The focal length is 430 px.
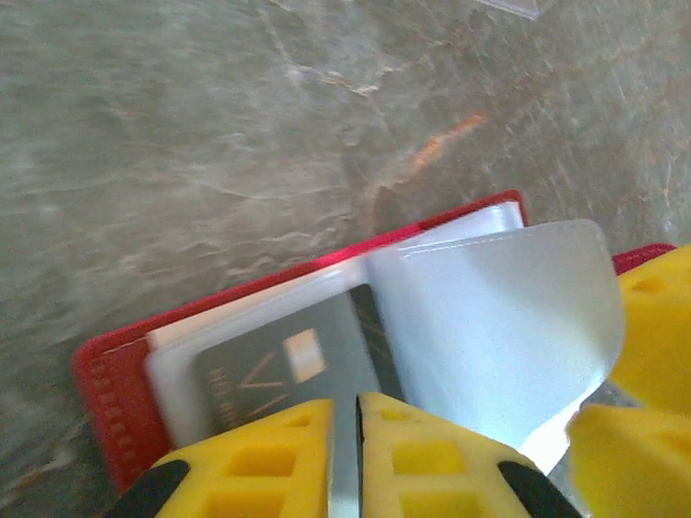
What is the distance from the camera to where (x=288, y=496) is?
5.6 cm

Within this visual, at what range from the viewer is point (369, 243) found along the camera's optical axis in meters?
0.129

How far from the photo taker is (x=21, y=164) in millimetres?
82

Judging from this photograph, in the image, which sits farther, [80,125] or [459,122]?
[459,122]

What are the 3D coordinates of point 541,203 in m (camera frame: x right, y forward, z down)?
(0.091, 0.192, -0.026)

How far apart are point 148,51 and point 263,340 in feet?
0.239

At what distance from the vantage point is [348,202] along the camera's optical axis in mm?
127

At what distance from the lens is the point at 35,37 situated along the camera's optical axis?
0.086m

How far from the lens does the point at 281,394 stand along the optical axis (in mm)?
95

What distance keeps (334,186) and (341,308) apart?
0.123ft

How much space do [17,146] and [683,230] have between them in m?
0.373

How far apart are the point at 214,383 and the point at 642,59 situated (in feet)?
1.194

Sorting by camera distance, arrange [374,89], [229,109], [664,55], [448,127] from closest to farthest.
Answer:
[229,109], [374,89], [448,127], [664,55]

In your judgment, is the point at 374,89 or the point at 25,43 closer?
the point at 25,43

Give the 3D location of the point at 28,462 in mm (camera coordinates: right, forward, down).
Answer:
(-56, 76, 37)

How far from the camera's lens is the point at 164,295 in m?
0.093

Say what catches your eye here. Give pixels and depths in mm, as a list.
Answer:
- card holder (112, 377): 83 mm
- dark credit card (270, 366): 95 mm
- counter (216, 130): 106 mm

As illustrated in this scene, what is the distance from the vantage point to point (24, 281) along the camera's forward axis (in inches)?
3.12
